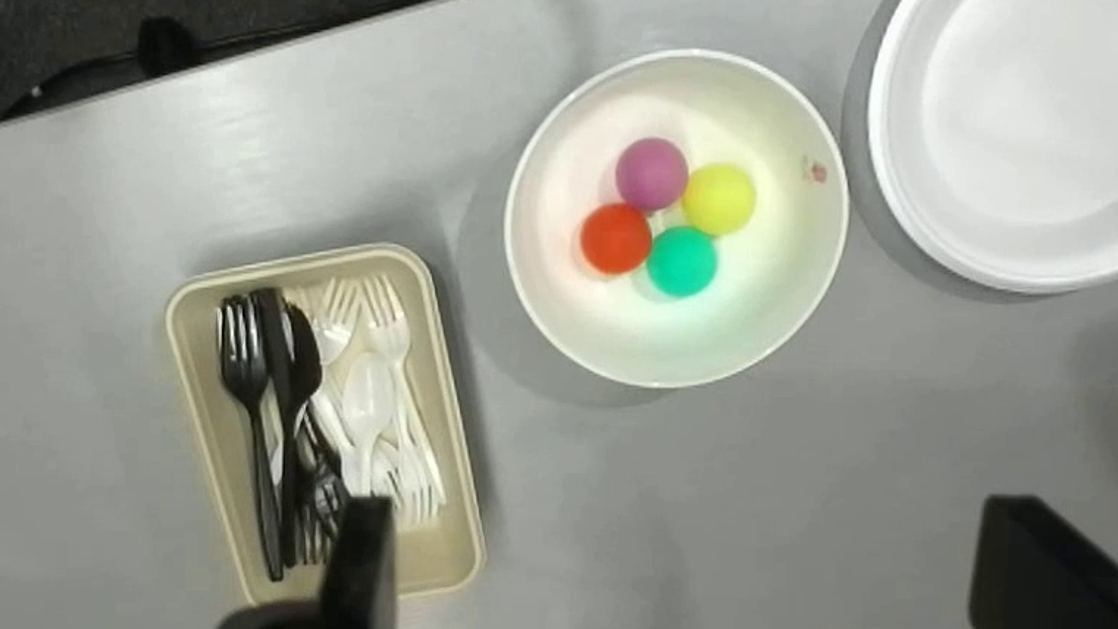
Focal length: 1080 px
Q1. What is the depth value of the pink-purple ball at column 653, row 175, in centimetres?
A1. around 58.4 cm

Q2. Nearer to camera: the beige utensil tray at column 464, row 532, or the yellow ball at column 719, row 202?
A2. the yellow ball

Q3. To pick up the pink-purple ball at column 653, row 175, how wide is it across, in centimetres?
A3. around 3.9 cm

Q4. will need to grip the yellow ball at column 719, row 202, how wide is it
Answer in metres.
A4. around 0.039 m

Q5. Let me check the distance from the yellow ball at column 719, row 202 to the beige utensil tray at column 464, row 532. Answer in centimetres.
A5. around 25.4 cm

